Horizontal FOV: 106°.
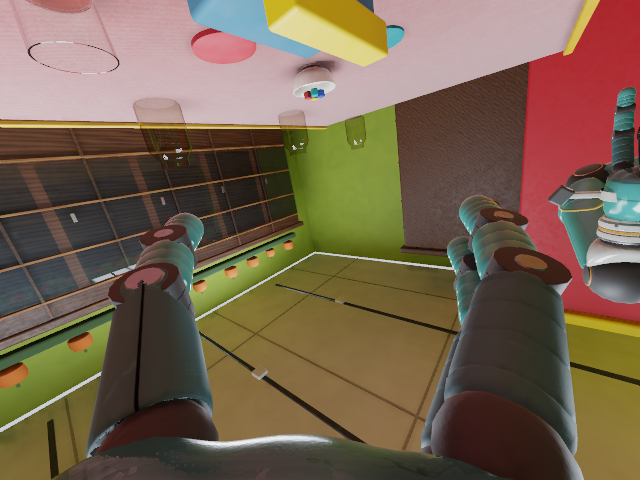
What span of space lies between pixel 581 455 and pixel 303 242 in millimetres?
5835

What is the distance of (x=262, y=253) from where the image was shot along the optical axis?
19.107ft

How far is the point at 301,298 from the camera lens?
484.6 cm

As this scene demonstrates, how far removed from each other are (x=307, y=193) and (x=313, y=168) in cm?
72.9

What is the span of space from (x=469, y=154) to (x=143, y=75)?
355.3cm

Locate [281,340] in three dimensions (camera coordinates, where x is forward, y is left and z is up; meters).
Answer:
(3.722, 0.594, -1.550)

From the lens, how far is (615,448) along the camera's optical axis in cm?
185.1

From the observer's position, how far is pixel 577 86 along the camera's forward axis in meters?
1.536

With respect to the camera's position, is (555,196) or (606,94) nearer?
(555,196)

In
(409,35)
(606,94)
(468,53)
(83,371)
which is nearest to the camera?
(409,35)

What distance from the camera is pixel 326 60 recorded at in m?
0.617

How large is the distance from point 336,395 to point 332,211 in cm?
444.3

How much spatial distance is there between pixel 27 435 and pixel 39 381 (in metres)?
0.607

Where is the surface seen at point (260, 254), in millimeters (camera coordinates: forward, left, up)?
(5781, 1425, -347)

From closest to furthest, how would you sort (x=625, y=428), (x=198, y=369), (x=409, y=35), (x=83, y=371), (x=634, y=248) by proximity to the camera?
(x=198, y=369)
(x=634, y=248)
(x=409, y=35)
(x=625, y=428)
(x=83, y=371)

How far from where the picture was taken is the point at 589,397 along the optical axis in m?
2.222

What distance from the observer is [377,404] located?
2.499 meters

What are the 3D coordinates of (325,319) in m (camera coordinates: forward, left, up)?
(4.043, -0.092, -1.332)

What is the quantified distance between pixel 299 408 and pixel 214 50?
10.025 feet

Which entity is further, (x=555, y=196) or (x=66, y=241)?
(x=66, y=241)

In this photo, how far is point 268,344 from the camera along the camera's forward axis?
368.5 centimetres

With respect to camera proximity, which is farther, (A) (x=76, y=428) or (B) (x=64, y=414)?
(B) (x=64, y=414)

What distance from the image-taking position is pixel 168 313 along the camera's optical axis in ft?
0.221
